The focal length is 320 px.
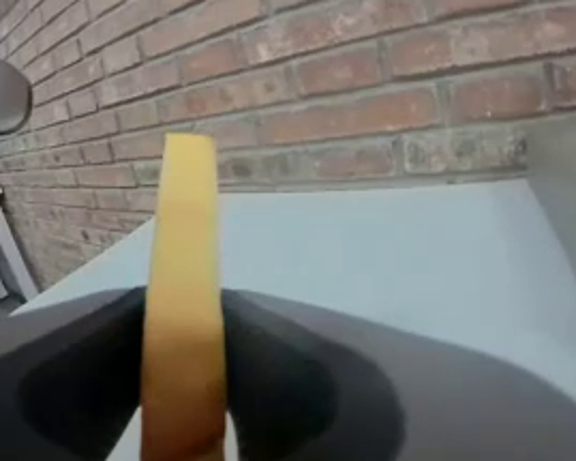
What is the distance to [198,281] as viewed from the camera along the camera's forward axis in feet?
0.34

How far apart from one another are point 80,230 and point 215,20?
2.250 feet

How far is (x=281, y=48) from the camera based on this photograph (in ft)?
1.20

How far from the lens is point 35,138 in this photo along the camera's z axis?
2.193 ft

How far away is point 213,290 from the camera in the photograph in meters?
0.10

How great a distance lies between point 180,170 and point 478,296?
0.754ft

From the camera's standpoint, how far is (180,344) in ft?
0.33

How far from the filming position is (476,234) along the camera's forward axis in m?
0.30

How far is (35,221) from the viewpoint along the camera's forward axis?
2.932 ft

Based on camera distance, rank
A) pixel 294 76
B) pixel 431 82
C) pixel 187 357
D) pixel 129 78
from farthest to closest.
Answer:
pixel 129 78, pixel 294 76, pixel 431 82, pixel 187 357

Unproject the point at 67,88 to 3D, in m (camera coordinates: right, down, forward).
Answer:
(-0.464, -0.284, 0.535)

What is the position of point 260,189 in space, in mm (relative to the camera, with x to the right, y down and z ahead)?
(-40, -59, 487)

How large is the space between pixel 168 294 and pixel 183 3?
44.2 centimetres

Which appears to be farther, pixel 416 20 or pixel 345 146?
pixel 345 146

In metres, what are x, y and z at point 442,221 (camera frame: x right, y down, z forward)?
(0.155, -0.003, 0.334)

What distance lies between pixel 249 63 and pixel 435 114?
0.24 meters

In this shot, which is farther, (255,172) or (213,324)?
(255,172)

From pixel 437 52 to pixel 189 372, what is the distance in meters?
0.37

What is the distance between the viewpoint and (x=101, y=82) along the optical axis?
493 millimetres

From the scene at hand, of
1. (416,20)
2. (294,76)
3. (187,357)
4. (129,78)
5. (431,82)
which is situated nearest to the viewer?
(187,357)

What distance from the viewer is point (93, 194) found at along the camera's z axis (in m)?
0.67

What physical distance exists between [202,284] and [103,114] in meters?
0.59

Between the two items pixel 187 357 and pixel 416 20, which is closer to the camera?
pixel 187 357
